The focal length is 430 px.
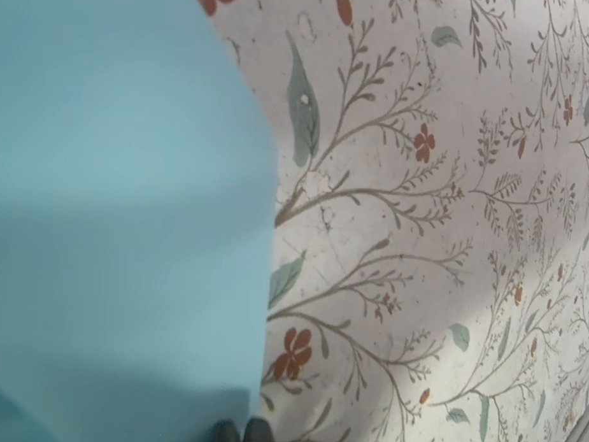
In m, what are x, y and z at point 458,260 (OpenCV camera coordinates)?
(0.071, 0.016, 0.201)

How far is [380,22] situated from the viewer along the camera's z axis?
13.6 cm

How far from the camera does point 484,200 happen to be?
0.21 metres

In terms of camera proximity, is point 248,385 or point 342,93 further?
point 342,93

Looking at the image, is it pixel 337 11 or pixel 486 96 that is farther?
pixel 486 96

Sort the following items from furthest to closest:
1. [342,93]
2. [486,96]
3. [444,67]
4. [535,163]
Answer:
[535,163] → [486,96] → [444,67] → [342,93]

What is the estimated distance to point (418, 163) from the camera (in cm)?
16.5

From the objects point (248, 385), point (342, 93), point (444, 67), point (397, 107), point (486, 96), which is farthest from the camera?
point (486, 96)

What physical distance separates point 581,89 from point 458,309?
19.2 cm

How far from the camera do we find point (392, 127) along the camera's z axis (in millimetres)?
149

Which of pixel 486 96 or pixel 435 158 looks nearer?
pixel 435 158

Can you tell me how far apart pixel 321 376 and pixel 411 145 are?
81 mm

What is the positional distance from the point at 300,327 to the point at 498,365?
17.8cm

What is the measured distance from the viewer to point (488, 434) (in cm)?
26.1

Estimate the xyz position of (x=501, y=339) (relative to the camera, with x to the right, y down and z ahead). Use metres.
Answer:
(0.112, 0.061, 0.256)

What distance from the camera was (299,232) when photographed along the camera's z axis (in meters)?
0.12

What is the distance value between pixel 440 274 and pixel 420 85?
0.249 feet

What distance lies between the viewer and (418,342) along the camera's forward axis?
184 millimetres

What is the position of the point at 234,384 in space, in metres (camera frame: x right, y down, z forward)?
(-0.014, 0.034, 0.097)

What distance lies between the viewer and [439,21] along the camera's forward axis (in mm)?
162

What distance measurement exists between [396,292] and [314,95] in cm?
8.0

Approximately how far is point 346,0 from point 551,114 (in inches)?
7.83

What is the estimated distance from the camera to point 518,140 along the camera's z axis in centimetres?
23.7
